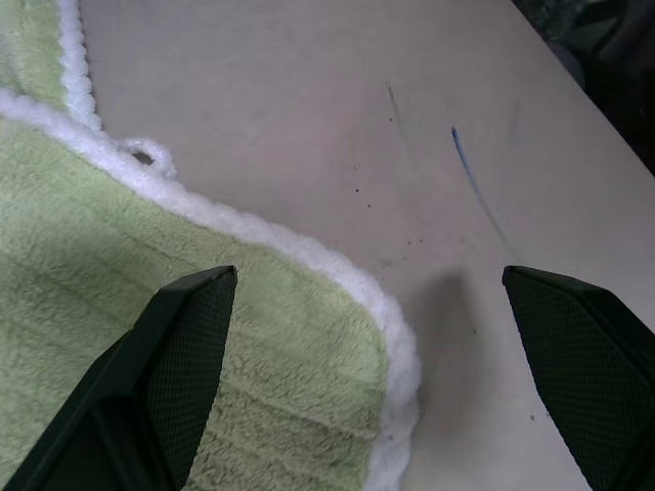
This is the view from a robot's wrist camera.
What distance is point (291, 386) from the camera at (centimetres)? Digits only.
10.2
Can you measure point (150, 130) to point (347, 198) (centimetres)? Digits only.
7.1
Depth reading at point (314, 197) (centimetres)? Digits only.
13.5
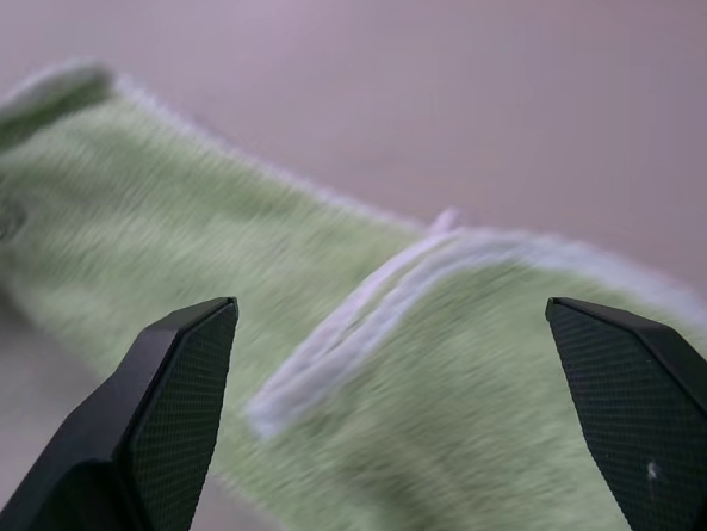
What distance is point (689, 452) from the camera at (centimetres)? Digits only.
6.4
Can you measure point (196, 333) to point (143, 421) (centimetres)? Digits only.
2.0
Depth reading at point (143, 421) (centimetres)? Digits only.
6.0
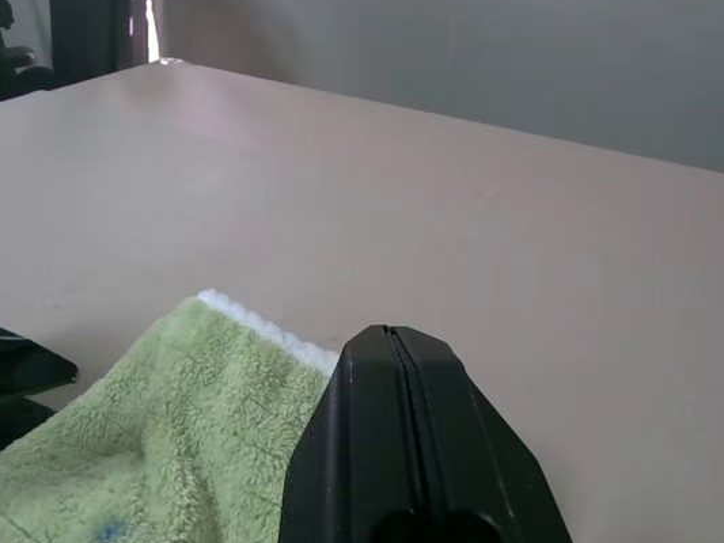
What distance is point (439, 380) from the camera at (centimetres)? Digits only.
7.2
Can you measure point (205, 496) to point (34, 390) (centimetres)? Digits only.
8.1
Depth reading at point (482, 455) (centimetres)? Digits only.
6.3
